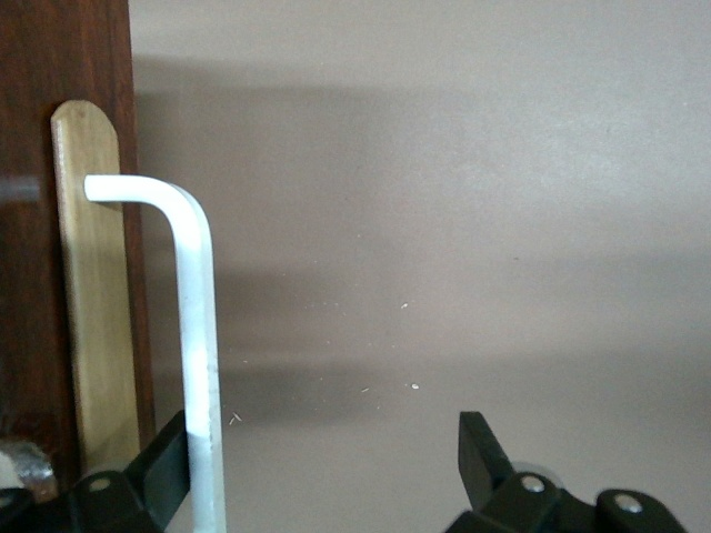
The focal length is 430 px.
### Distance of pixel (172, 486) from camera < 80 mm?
nope

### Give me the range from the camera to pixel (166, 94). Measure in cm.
26.1 cm

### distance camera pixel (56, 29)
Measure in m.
0.129 m

